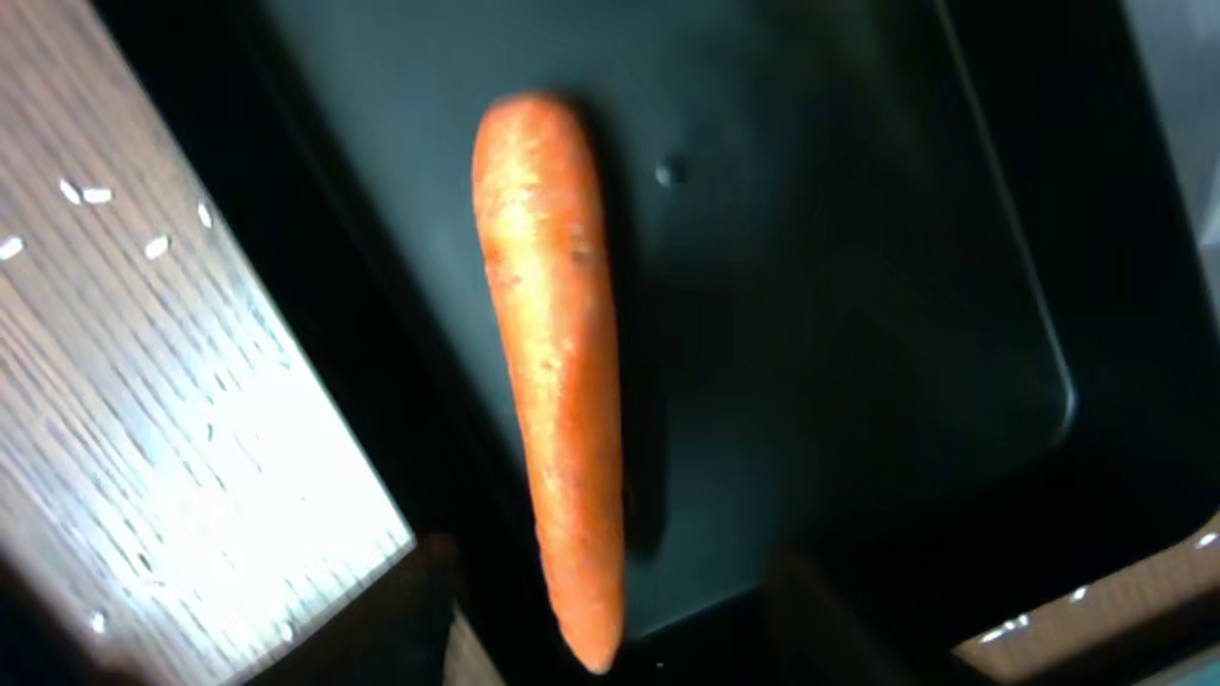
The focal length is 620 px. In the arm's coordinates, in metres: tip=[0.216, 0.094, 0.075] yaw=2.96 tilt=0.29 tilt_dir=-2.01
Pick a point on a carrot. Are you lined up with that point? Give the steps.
Carrot: pixel (536, 174)
Going straight down, the gripper lands at: (593, 436)
Offset right in the image ≈ -0.014 m
Offset up in the image ≈ 0.063 m
Image right, in the arm's axes = (cos(yaw), sin(yaw)) = (cos(2.96), sin(2.96)) = (-0.984, 0.181)
Image up, in the arm's axes = (-sin(yaw), cos(yaw)) = (-0.181, -0.984)
Move = offset right * image right + offset up * image up = -0.014 * (-0.984, 0.181) + 0.063 * (-0.181, -0.984) = (0.002, -0.065) m
Target = tip + move = (0.216, 0.094) + (0.002, -0.065) = (0.218, 0.029) m
Distance to move = sqrt(0.002^2 + (-0.065)^2) = 0.065 m
Lined up (within 0.02 m)? 0.065 >= 0.02, so no
